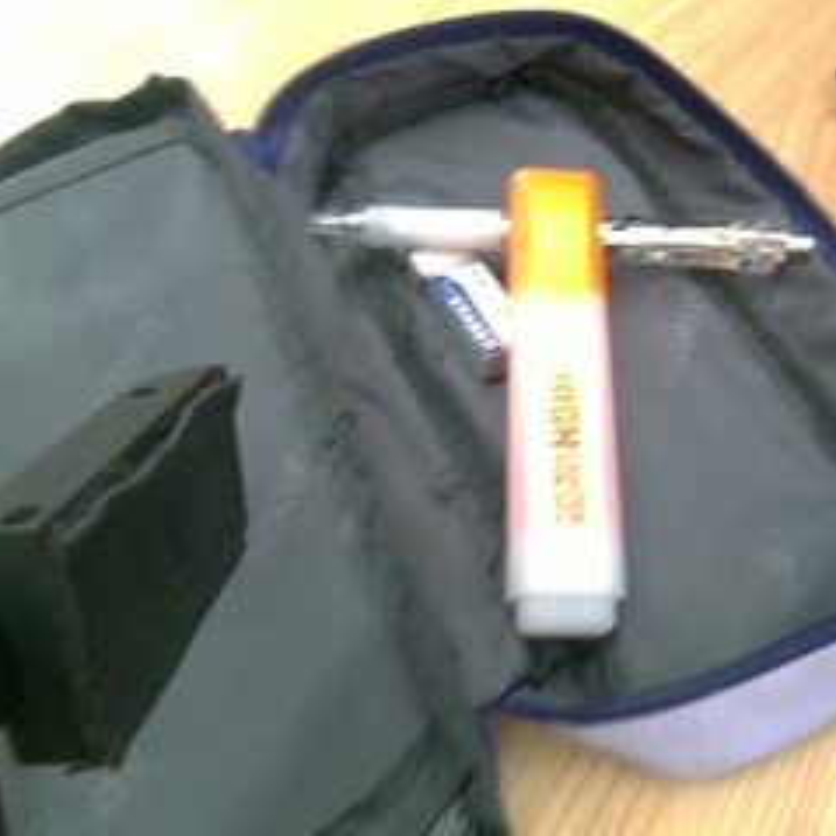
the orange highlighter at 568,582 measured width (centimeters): 2.4
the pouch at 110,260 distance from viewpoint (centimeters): 18.6
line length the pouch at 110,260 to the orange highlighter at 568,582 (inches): 5.3
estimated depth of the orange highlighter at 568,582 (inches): 6.5
